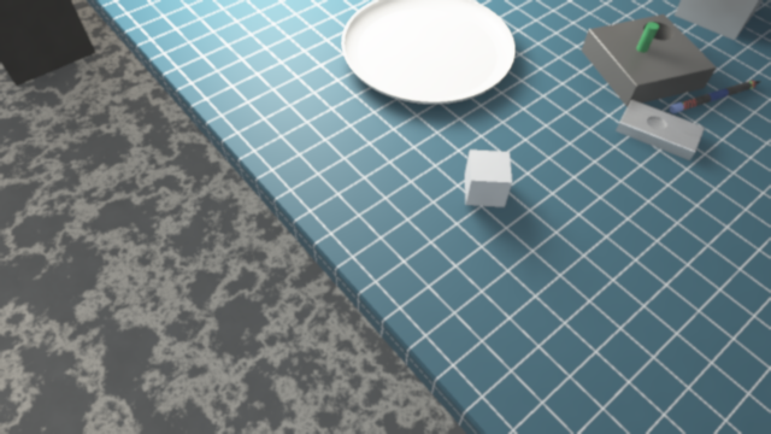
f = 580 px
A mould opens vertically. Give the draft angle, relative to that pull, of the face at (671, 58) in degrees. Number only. 90
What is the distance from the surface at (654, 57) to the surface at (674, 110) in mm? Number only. 57
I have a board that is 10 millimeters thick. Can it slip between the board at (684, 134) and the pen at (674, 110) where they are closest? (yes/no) Yes.
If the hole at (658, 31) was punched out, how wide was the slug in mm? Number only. 30
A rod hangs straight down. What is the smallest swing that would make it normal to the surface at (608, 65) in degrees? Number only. 89
